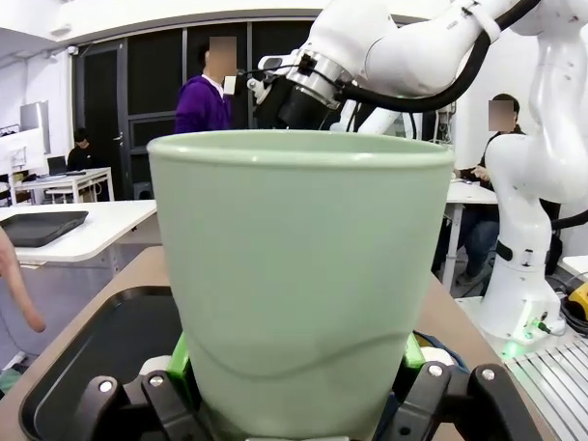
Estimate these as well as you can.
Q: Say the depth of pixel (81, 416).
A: 7.3 centimeters
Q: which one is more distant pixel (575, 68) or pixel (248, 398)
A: pixel (575, 68)
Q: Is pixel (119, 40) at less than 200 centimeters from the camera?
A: nope
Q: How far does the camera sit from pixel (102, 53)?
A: 411.0 centimeters
